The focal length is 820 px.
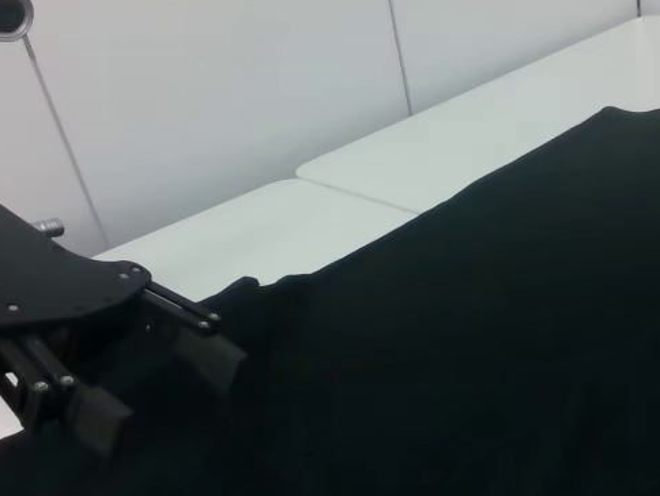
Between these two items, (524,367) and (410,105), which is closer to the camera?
(524,367)

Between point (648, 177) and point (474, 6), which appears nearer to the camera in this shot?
point (648, 177)

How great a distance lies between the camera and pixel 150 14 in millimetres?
817

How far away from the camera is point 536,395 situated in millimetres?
427

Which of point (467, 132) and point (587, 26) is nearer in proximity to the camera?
point (467, 132)

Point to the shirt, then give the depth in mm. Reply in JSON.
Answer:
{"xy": [519, 354], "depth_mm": 465}

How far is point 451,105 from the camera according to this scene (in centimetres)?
98.5

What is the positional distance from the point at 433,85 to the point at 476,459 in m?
0.699

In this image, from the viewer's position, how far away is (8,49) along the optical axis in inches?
29.83

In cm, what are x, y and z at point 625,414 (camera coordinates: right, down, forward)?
(14.4, 8.1, 39.8)

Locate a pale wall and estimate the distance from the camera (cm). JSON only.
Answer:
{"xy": [246, 70], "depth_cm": 88.6}

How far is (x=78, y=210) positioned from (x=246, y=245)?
204 mm

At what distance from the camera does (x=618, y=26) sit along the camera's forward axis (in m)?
1.129

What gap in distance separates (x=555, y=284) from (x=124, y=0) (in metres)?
0.507

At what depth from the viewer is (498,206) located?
2.187ft

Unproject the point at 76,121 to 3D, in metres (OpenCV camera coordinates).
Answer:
(-0.244, -0.121, 0.810)

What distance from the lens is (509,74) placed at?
1052mm

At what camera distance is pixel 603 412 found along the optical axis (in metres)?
0.403

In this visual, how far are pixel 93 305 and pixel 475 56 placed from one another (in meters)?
0.753
